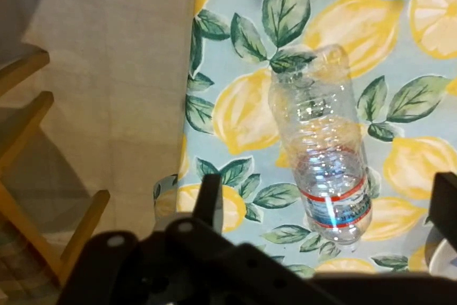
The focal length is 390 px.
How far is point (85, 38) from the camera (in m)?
1.116
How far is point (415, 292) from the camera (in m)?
0.090
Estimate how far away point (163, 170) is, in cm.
138.8
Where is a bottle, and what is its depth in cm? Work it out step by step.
Location: (311, 98)
Edges: (287, 157), (361, 144)
Apparent size = sqrt((361 - 287)^2 + (157 - 144)^2) = 75 px
Actual size: about 6.9 cm
Depth = focal length * actual size / apparent size = 390 * 6.9 / 75 = 35.9 cm
